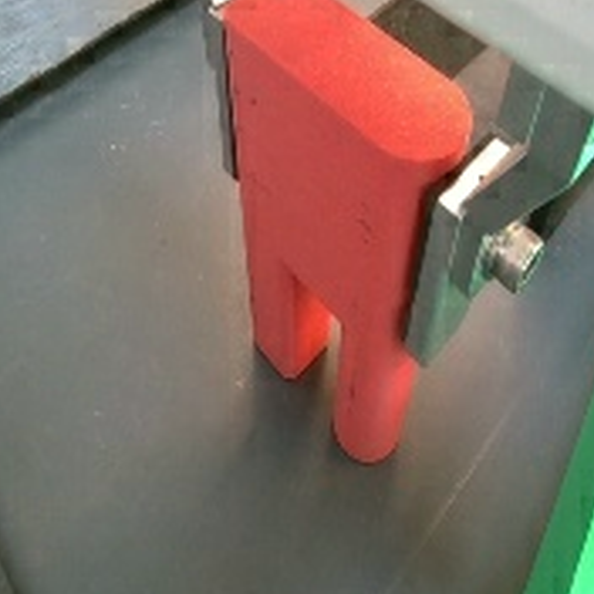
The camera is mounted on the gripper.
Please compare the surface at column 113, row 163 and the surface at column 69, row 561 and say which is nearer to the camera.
That's the surface at column 69, row 561.
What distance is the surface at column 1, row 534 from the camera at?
It's roughly 6.7 inches from the lens.
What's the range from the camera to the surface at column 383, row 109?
4.6 inches from the camera.
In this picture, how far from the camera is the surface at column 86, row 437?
Close to 7.4 inches.
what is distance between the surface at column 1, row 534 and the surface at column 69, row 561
Roughly 1.0 inches.
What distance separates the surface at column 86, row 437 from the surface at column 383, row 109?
My estimate is 5.4 inches.
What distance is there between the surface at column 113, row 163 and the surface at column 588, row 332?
My estimate is 8.6 inches.
